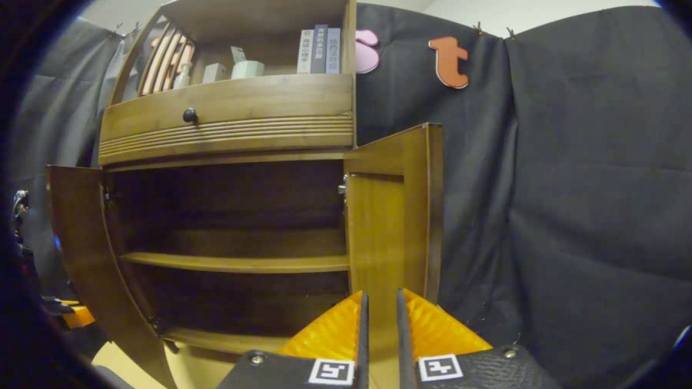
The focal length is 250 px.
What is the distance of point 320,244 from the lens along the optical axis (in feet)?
1.74

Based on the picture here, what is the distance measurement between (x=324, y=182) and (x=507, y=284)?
0.83m

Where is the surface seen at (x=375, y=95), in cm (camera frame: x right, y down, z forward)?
(9.1, -37.3, 74.5)

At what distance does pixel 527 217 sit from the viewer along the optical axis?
2.278 feet

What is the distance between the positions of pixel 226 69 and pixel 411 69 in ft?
2.07

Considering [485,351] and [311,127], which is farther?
[311,127]

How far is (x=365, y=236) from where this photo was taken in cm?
28.9

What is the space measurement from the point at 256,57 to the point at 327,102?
1.655 feet

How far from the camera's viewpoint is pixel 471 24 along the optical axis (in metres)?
0.86

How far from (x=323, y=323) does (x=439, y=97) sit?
0.88m

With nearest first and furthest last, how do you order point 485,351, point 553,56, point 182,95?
point 485,351 → point 182,95 → point 553,56

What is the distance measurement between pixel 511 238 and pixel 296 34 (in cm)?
112.6

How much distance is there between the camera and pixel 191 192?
0.62 m

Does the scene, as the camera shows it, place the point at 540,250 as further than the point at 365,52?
No

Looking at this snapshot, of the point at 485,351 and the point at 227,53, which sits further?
the point at 227,53

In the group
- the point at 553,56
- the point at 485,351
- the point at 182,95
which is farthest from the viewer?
the point at 553,56

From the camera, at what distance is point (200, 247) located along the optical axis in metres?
0.48

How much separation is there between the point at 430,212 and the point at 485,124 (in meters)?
0.84

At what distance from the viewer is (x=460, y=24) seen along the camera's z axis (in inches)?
29.92

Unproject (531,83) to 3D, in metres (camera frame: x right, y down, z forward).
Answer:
(0.689, -0.485, 0.639)

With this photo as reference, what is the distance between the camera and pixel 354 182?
1.081 feet

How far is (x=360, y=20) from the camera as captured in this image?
0.73 m

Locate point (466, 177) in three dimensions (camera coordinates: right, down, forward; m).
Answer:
(0.417, -0.066, 0.773)
